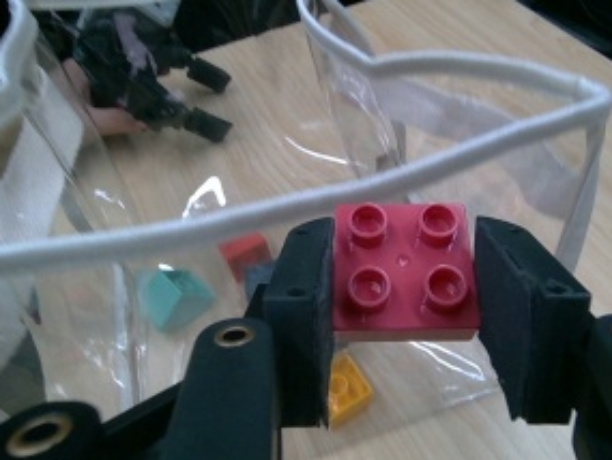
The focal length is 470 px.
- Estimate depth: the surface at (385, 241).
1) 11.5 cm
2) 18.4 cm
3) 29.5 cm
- 1
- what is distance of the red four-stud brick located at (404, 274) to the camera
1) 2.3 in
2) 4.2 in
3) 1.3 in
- 2
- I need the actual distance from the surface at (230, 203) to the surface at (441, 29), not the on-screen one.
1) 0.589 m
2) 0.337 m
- 2
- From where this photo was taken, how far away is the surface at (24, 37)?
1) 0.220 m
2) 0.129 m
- 1
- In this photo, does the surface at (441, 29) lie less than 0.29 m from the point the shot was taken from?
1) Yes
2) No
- 2
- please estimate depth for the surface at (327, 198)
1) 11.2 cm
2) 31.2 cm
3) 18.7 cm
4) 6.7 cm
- 1
